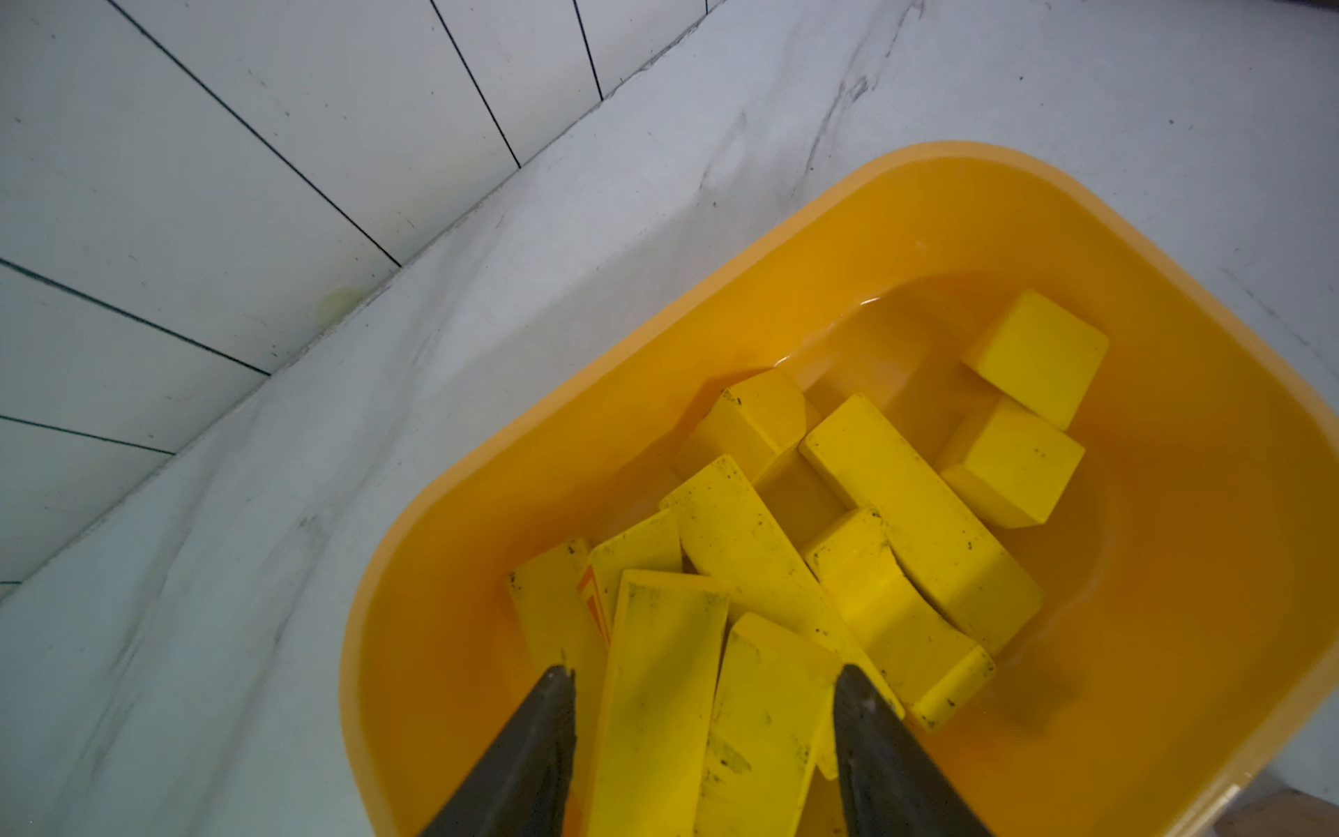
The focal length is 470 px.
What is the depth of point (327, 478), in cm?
19.6
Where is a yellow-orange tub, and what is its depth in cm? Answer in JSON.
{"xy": [1174, 664], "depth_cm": 12.8}
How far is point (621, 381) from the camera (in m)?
0.139
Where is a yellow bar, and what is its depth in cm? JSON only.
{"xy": [969, 577], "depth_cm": 15.7}
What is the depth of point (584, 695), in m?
0.152
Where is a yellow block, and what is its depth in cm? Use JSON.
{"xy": [671, 605], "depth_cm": 13.1}
